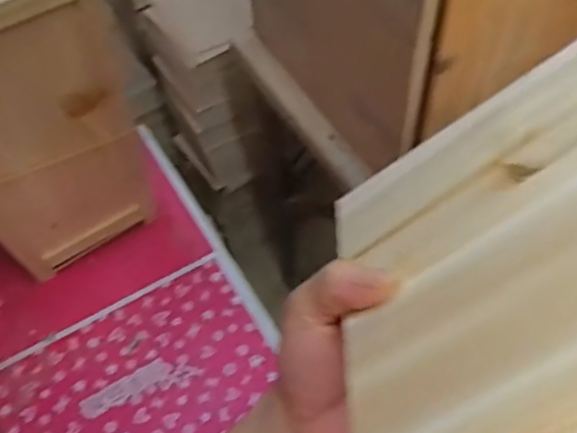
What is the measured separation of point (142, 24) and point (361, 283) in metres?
0.915

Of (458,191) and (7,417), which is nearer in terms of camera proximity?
(458,191)

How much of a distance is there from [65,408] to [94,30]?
1.609 feet

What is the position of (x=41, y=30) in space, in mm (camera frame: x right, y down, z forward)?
(-257, -195, 634)

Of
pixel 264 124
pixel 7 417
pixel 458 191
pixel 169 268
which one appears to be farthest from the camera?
pixel 264 124

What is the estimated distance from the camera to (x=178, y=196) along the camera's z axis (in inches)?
37.70

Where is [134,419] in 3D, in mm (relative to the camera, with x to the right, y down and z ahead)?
(-201, 266, 793)

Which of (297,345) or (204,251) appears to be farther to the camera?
(204,251)

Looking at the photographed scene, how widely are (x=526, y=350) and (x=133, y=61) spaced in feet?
3.659

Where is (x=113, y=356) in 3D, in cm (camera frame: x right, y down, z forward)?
(-24.5, 19.6, 84.8)

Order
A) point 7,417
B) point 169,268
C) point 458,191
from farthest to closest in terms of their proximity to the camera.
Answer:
point 169,268
point 7,417
point 458,191

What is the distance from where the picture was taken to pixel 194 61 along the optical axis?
948 millimetres

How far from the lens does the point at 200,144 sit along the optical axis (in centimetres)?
108.3

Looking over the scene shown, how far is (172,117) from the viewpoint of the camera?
4.406 feet

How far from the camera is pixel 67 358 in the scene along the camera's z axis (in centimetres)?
84.4

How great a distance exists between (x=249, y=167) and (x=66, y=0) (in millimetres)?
567

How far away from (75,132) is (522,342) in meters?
0.705

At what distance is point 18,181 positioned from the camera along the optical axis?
770 mm

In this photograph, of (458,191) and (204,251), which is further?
(204,251)

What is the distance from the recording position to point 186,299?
2.933 feet

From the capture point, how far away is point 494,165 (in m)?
0.280

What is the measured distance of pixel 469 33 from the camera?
1.652 ft

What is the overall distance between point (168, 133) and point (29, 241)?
51.5cm
